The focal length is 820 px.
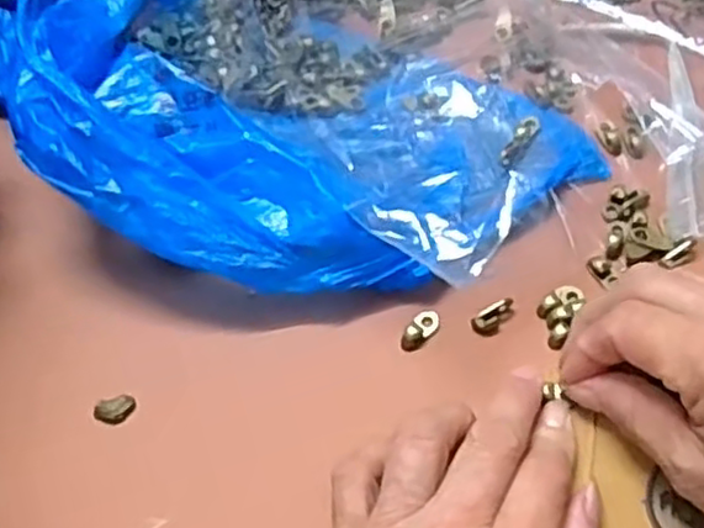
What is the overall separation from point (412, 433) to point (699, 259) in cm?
15.6

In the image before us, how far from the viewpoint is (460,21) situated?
0.413 metres

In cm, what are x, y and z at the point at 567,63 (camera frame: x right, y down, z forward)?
(10.5, -9.6, 38.8)

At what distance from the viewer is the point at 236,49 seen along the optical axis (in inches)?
15.92

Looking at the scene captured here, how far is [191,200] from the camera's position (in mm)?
313

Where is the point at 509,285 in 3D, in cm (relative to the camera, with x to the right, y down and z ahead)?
(6.4, 0.9, 32.2)

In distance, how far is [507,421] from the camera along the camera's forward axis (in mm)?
262

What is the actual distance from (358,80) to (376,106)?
0.060ft

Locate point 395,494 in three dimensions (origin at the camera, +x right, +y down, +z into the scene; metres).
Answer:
(0.014, 0.069, 0.245)

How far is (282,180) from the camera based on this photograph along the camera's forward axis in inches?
12.35

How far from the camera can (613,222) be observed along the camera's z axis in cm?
33.9

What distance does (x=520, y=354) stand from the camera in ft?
1.020

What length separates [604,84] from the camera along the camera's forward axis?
14.89 inches

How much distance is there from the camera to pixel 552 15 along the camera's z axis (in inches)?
15.85

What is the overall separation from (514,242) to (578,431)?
0.082m
